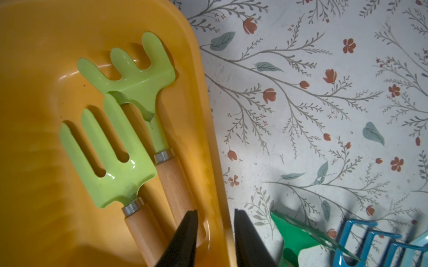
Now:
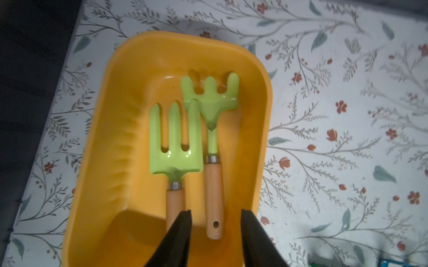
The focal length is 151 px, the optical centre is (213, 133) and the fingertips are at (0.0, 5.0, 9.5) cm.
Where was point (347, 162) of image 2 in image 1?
[339, 111]
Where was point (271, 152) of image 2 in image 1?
[256, 78]
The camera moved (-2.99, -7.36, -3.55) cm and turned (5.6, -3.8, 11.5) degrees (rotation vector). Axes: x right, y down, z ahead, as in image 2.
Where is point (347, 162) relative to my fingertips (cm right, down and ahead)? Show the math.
Same point in image 1: (339, 111)
Lens distortion: small
With the camera's turn undone = (339, 111) rotated by (-5.6, 3.8, -11.5) degrees = (349, 98)
Disparity in y = 98 - 162 = -64 px
Pixels from centre = 98 - 133 = -35 px
Depth = (focal length × move down - pixels from centre × move ahead) / disparity = (151 × (-7.36) - (-35) × (-3.55)) / (-64) = (-1111.36 - 124.25) / (-64) = -1235.61 / (-64) = 19.3 cm
Right of the camera ≈ 17.3 cm
Down from the camera ≈ 3.5 cm
Offset = (right, down, depth) - fingertips = (17.3, 3.5, 19.3) - (0.0, 5.0, 9.5) = (17.3, -1.5, 9.8) cm
Is that point where the fingertips would close? no
